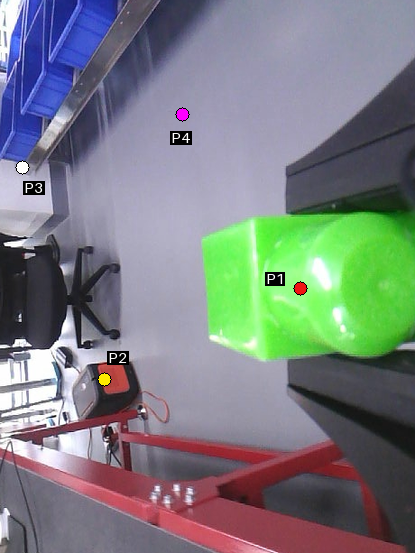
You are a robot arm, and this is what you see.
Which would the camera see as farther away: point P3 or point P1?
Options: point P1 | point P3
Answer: point P3
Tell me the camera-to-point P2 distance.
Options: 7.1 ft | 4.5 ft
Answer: 7.1 ft
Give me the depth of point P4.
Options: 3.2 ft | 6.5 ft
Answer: 6.5 ft
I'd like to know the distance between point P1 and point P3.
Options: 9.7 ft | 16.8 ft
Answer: 9.7 ft
